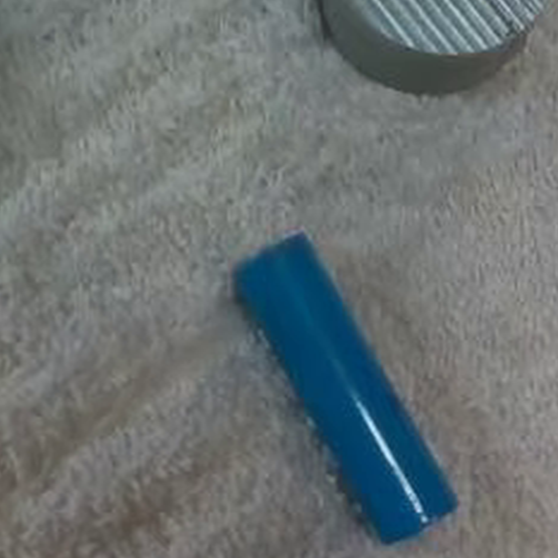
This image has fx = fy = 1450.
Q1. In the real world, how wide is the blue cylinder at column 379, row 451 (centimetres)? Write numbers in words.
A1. two centimetres

